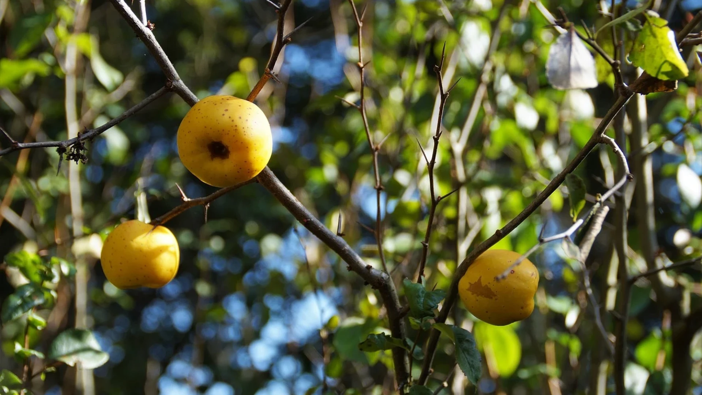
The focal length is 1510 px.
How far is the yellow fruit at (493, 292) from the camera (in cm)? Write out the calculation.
Edge pixels: (458, 287), (537, 287)
Physical size ≈ 3.8 cm
Size in the image = 537 - 458 = 79 px
Depth = focal length · physical size / size in the image = 1510 · 3.8 / 79 = 72.6 cm
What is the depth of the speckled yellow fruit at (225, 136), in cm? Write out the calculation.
Edge pixels: (176, 141), (273, 141)
Physical size ≈ 4.5 cm
Size in the image = 273 - 176 = 97 px
Depth = focal length · physical size / size in the image = 1510 · 4.5 / 97 = 70.1 cm
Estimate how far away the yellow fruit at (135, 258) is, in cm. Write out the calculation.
Edge pixels: (100, 254), (180, 254)
Physical size ≈ 4.0 cm
Size in the image = 180 - 100 = 80 px
Depth = focal length · physical size / size in the image = 1510 · 4.0 / 80 = 75.5 cm
